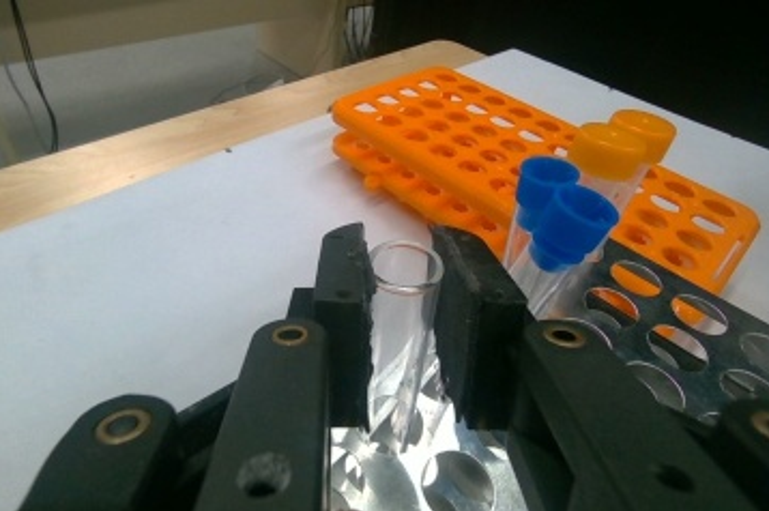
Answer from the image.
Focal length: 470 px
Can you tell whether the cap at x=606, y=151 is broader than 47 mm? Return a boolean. False
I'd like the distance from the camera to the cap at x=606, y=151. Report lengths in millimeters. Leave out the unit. 140
